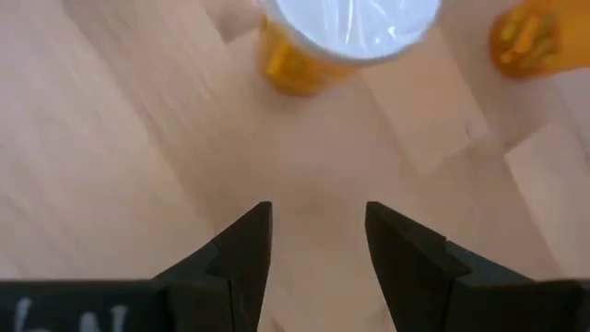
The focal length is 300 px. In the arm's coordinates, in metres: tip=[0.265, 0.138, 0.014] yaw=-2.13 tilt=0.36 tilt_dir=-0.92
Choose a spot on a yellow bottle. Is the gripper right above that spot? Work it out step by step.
Yellow bottle: pixel (539, 36)
Going straight down, the gripper lands at: (307, 205)
Offset right in the image ≈ 0.108 m
Offset up in the image ≈ 0.078 m
Image right, in the arm's axes = (cos(yaw), sin(yaw)) = (cos(-2.13), sin(-2.13)) = (-0.531, -0.848)
Image up, in the arm's axes = (-sin(yaw), cos(yaw)) = (0.848, -0.531)
Move = offset right * image right + offset up * image up = 0.108 * (-0.531, -0.848) + 0.078 * (0.848, -0.531) = (0.009, -0.133) m
New position = tip + move = (0.265, 0.138) + (0.009, -0.133) = (0.274, 0.005) m
Length of the move = sqrt(0.009^2 + (-0.133)^2) = 0.133 m
Lined up (within 0.02 m)? 0.133 >= 0.02, so no
